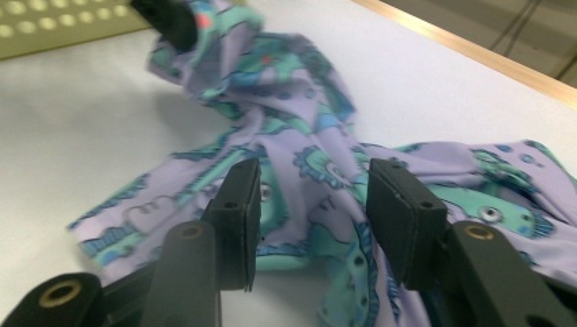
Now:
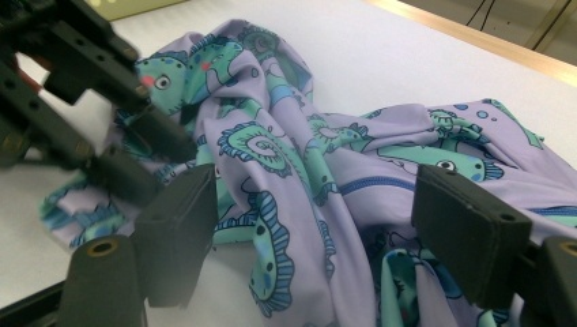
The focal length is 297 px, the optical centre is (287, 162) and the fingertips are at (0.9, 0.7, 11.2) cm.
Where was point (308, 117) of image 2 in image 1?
[350, 149]
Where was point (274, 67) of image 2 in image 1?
[320, 95]
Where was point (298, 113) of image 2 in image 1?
[342, 144]
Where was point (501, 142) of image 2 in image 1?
[549, 192]
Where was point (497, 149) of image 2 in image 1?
[545, 200]
